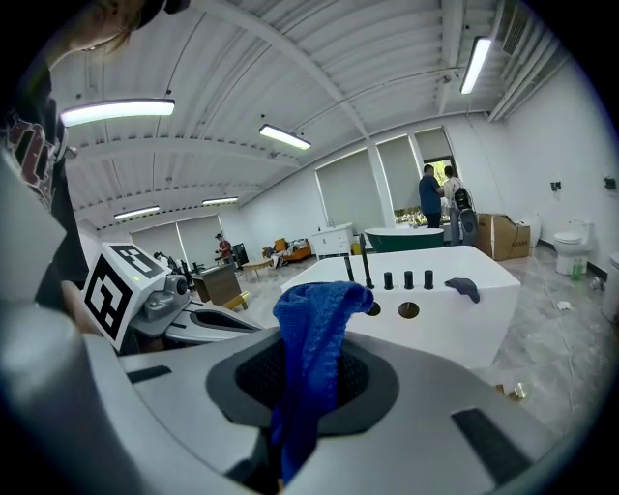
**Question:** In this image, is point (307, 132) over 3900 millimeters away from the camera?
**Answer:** No

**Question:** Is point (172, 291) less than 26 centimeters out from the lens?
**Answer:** Yes

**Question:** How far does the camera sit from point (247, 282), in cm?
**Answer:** Roughly 367.5 centimeters

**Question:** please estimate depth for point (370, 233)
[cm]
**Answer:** Roughly 229.0 centimeters

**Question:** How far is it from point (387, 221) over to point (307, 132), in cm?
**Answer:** Roughly 269.7 centimeters

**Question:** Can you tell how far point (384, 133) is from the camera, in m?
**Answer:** Roughly 2.573 meters

